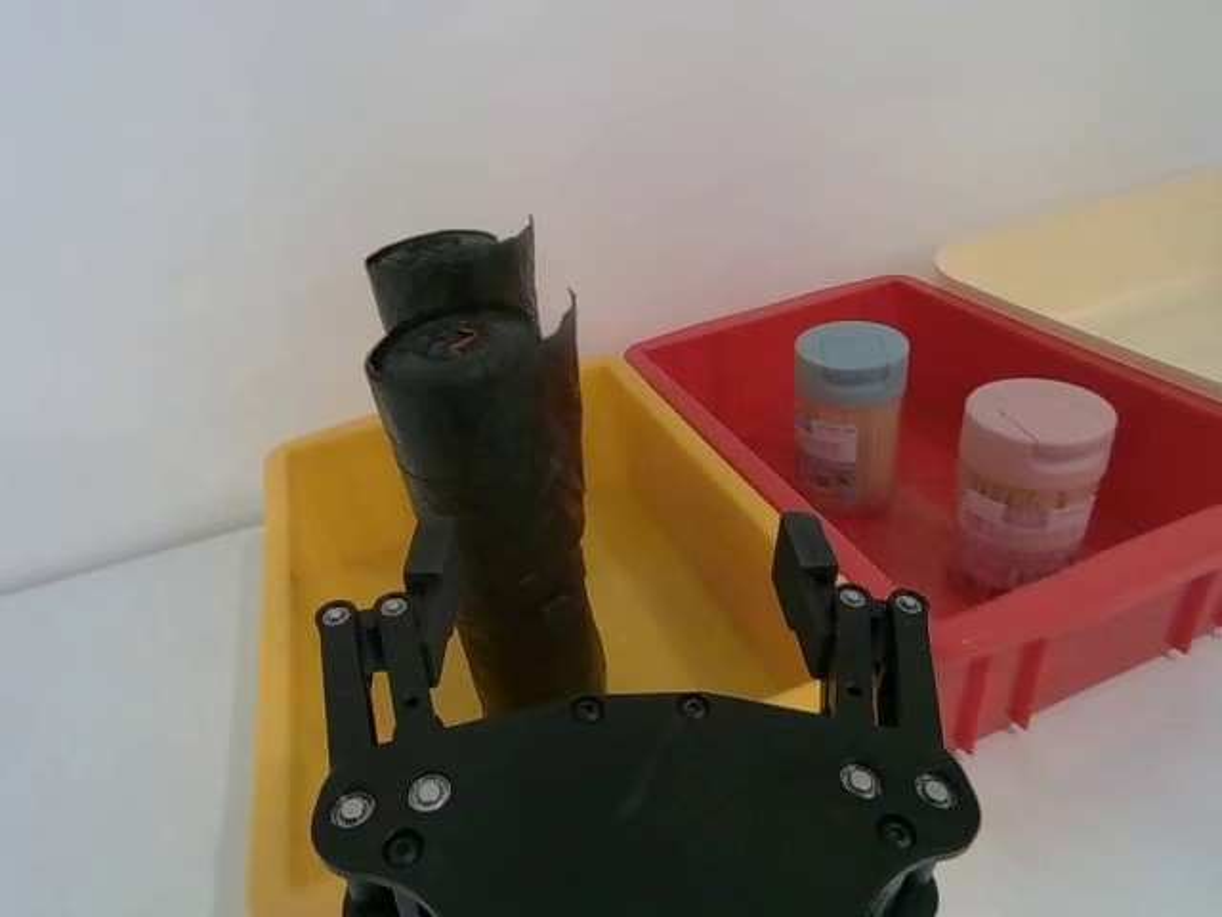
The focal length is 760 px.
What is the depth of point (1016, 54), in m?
0.464
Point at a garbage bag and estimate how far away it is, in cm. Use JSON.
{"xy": [487, 516], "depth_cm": 19.3}
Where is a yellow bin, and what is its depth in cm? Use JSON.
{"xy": [289, 629], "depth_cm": 25.4}
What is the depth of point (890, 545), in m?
0.348
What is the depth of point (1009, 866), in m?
0.224
